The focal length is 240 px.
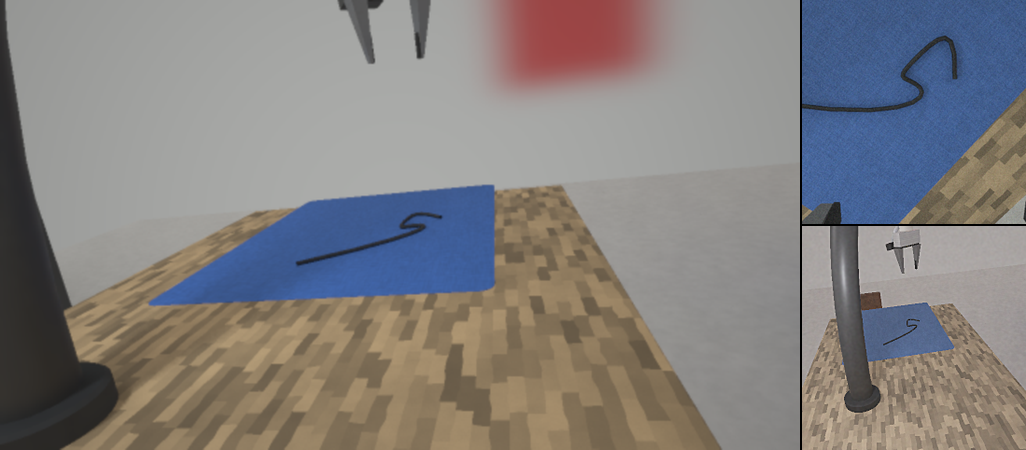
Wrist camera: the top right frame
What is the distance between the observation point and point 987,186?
336 millimetres

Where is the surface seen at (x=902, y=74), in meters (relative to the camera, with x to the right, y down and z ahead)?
(-0.014, -0.045, 0.288)

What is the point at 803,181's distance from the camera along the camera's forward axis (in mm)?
323

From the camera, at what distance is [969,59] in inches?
11.52

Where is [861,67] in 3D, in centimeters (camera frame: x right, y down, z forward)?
(-6.4, -5.4, 29.0)

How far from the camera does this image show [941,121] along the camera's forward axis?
0.31m

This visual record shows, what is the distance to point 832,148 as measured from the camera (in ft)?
1.03

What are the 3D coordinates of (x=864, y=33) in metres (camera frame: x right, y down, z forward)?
(-0.059, -0.092, 0.280)

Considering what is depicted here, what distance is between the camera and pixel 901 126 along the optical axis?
1.017ft

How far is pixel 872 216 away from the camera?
340mm

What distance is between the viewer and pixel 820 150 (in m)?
0.31

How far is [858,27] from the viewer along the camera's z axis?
0.28 m
